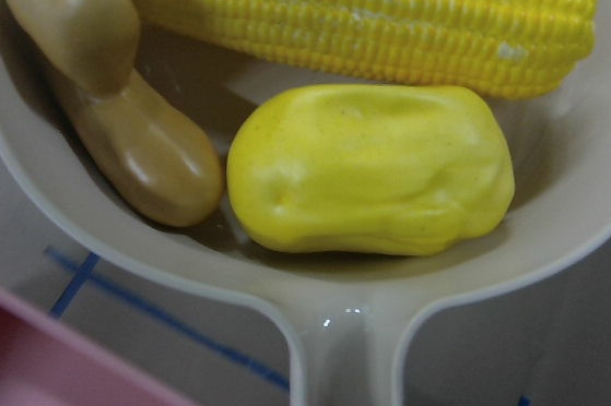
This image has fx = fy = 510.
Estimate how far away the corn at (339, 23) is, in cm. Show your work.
Physical size ≈ 14.3 cm
Edge pixels: (153, 23), (592, 23)
Apparent size = 592 − 153 = 439 px
Depth = focal length × physical size ÷ apparent size = 510 × 14.3 ÷ 439 = 16.6 cm
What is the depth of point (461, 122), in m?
0.155
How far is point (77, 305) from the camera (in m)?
0.429
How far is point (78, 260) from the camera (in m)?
0.439
